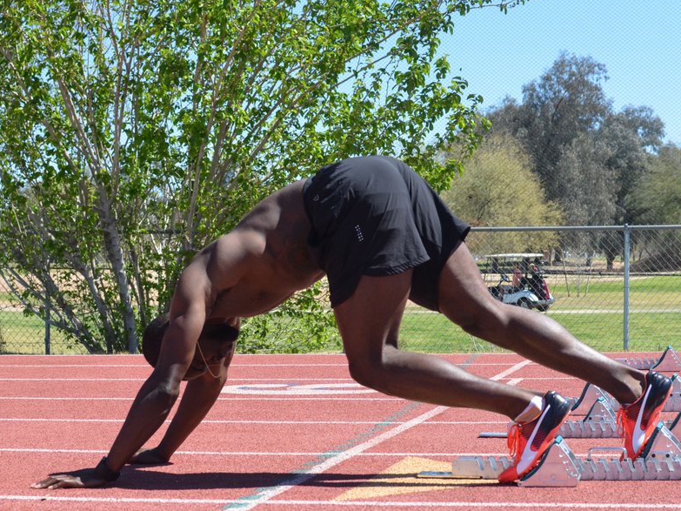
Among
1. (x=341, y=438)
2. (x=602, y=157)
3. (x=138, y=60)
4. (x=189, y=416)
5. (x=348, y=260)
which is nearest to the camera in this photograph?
(x=348, y=260)

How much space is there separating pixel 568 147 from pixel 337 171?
222 ft

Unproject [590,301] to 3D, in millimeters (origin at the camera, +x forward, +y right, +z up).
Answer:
(25139, 5574, -1026)

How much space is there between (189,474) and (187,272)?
1.24m

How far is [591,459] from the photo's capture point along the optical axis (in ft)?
18.0

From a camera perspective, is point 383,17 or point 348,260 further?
point 383,17

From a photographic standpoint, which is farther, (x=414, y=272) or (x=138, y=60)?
(x=138, y=60)

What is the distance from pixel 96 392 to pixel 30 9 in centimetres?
613

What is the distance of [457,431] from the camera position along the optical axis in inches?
288

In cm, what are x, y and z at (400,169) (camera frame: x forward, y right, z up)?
(522, 28, 39)

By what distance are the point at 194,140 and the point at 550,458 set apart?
34.3ft

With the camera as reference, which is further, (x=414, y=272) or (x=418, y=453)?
(x=418, y=453)

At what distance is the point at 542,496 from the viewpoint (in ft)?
16.4

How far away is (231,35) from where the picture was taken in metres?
14.5

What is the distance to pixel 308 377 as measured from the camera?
11371 millimetres

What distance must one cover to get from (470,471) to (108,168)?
36.0 feet

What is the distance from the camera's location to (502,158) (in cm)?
5908

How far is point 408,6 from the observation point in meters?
15.4

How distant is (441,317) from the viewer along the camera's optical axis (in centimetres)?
2452

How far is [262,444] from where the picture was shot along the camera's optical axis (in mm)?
6943

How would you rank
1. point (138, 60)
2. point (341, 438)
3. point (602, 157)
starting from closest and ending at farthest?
point (341, 438), point (138, 60), point (602, 157)

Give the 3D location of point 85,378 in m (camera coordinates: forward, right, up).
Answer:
(11.81, -2.60, -1.26)

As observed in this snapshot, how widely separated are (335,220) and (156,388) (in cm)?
114
